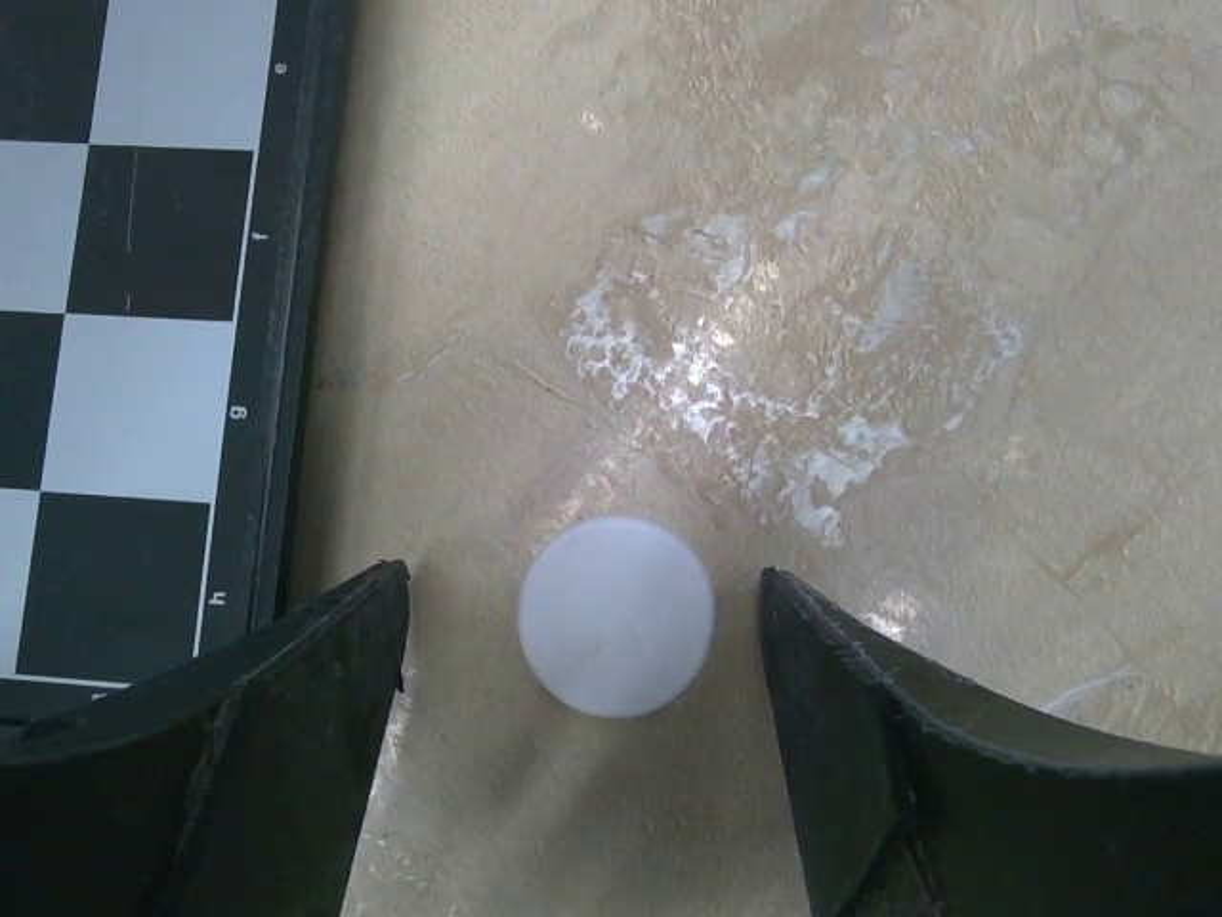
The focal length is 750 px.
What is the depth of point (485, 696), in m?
0.15
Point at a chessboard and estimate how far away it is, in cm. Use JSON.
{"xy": [167, 125], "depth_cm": 15.0}
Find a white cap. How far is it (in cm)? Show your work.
Position in the image: (617, 616)
Edge pixels: (606, 717), (626, 517)
Apparent size = √((626 − 606)² + (717 − 517)²) = 201 px
Actual size ≈ 3.8 cm
Distance from the camera = focal length × actual size ÷ apparent size = 750 × 3.8 ÷ 201 = 14.2 cm
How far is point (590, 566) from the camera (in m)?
0.15
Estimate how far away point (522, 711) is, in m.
0.15
